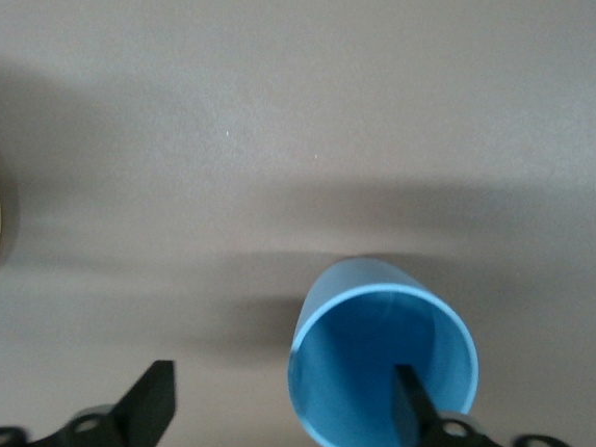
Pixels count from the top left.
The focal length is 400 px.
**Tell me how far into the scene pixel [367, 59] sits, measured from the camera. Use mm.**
approx. 246 millimeters

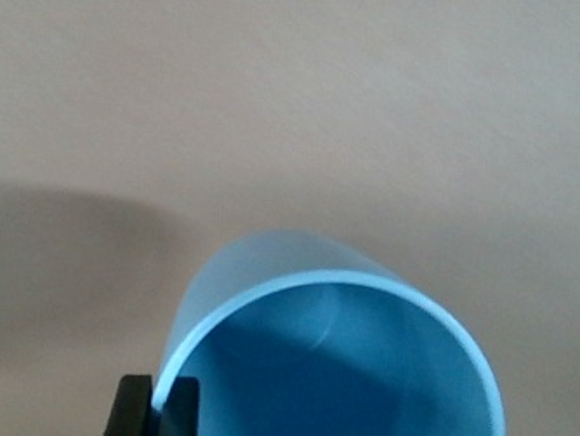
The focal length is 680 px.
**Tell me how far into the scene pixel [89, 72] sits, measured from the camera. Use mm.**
approx. 293 millimeters

